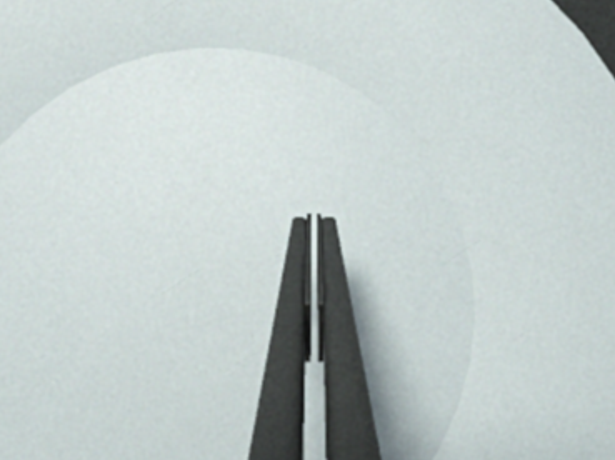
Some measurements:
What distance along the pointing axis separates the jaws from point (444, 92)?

0.038 metres

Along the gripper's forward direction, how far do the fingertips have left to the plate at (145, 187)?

0.022 metres

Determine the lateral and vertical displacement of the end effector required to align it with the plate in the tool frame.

left: 0.042 metres, up: 0.001 metres

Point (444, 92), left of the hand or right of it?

right

